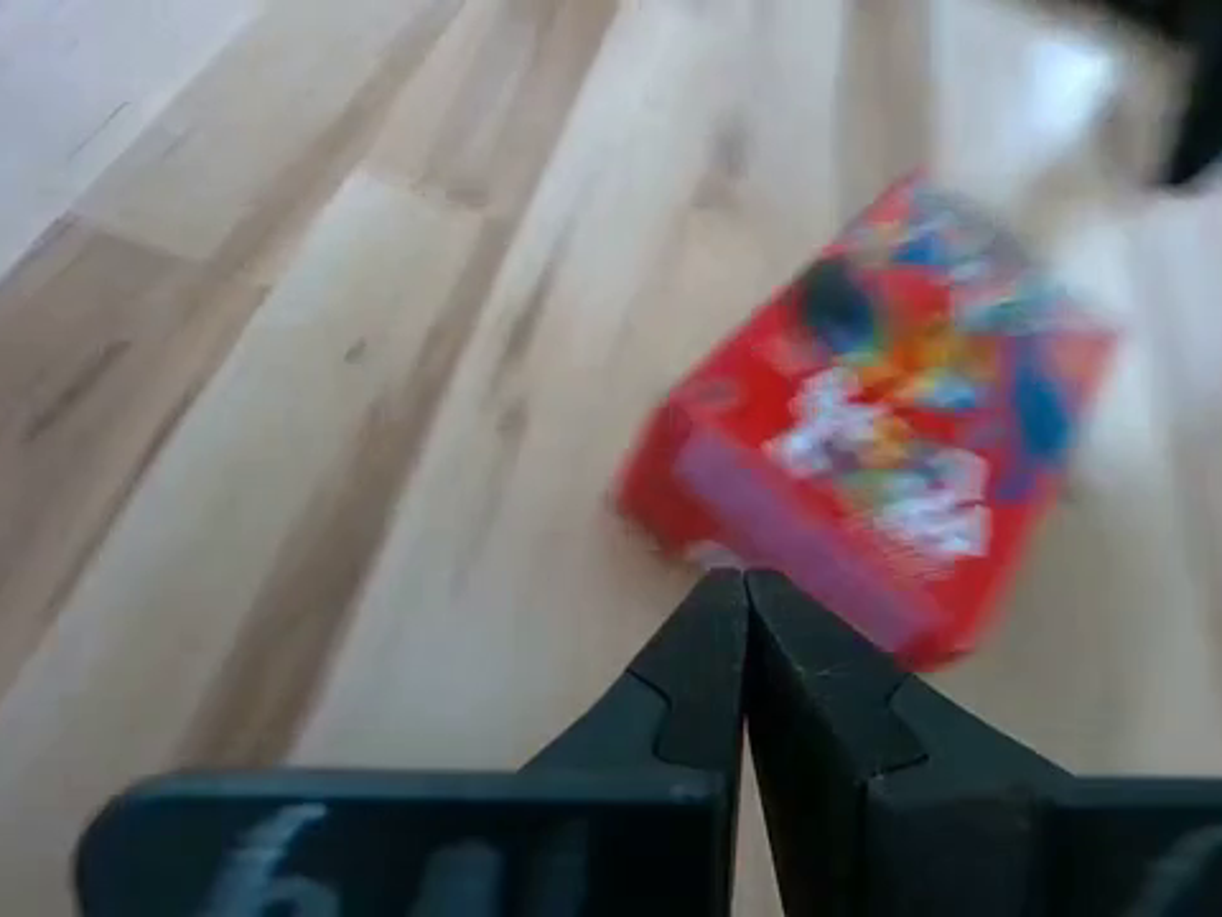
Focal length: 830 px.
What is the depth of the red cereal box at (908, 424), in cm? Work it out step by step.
Actual size ≈ 7.5 cm
Endpoints: (737, 333), (1049, 499)
Size in pixels = √((1049 − 737)² + (499 − 333)²) = 353 px
Depth = focal length × actual size / size in pixels = 830 × 7.5 / 353 = 17.6 cm
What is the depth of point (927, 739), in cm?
6.3
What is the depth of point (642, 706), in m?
0.067
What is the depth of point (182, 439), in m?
0.161
